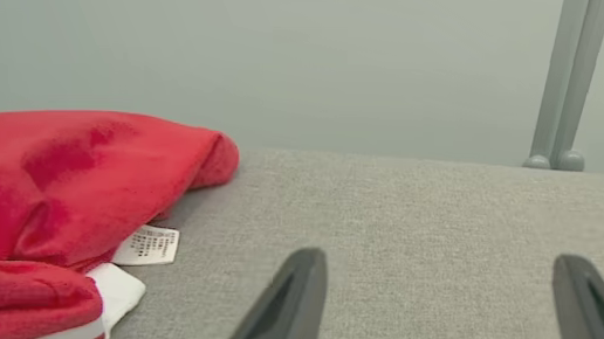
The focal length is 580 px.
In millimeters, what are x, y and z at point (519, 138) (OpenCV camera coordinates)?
(282, -44, 720)

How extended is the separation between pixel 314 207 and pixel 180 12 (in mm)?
424

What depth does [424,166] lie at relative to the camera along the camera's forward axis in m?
0.422

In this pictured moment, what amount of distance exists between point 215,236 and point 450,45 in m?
0.460

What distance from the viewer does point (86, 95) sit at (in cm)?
75.7

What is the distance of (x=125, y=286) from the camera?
27.3 centimetres

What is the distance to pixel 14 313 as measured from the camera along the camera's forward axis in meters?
0.224

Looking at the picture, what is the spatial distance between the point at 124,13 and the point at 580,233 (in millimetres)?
567

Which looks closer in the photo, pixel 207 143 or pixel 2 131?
pixel 2 131

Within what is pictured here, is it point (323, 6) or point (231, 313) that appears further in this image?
point (323, 6)

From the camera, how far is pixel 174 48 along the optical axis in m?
0.721

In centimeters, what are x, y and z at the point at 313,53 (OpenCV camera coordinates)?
(1.6, -13.6, 70.3)

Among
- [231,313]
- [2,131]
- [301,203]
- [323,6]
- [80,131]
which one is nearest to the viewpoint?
[231,313]

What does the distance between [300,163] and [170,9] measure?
0.356 meters

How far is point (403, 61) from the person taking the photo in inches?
27.38

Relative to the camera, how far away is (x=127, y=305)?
0.265 m

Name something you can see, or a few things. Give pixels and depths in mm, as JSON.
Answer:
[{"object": "grey metal post", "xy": [587, 2], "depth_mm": 646}]

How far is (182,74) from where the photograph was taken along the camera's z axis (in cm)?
73.2
